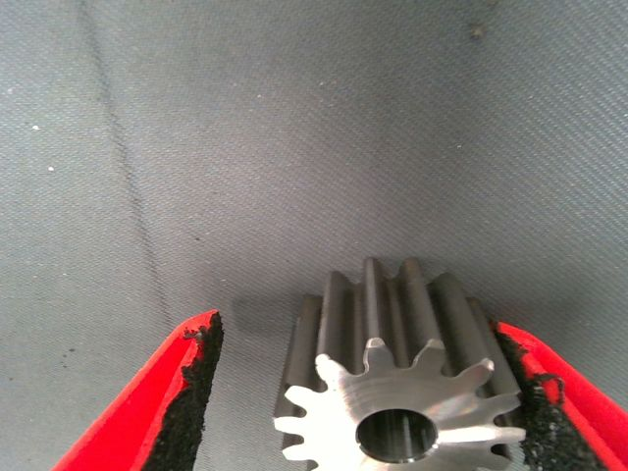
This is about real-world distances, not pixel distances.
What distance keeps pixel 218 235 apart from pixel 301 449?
50 mm

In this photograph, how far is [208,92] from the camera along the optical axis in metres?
0.077

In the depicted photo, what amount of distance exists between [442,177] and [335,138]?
2.4 centimetres

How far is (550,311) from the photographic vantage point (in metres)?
0.095

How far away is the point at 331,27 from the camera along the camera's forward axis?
2.76 inches

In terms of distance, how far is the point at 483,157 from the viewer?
0.258 ft

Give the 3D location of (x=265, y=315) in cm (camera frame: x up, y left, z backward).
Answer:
(-2.0, 1.5, -10.1)

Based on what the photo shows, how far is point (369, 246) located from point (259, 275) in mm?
28

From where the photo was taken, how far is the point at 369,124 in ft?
0.253

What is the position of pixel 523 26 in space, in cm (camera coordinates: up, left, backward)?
(3.8, -3.6, -6.8)

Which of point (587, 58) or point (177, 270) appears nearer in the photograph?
point (587, 58)

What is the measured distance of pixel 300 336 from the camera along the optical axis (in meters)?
0.083

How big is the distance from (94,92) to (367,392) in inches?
3.18

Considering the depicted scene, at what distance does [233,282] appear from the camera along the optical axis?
0.319 feet

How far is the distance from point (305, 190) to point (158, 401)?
5.0 centimetres

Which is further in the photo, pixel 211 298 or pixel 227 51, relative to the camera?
pixel 211 298

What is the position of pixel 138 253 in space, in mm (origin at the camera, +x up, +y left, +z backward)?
(-3, 45, -95)

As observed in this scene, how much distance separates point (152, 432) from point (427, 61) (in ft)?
0.263

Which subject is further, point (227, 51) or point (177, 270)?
point (177, 270)

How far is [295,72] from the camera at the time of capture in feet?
0.242

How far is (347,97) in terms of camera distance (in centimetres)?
7.5
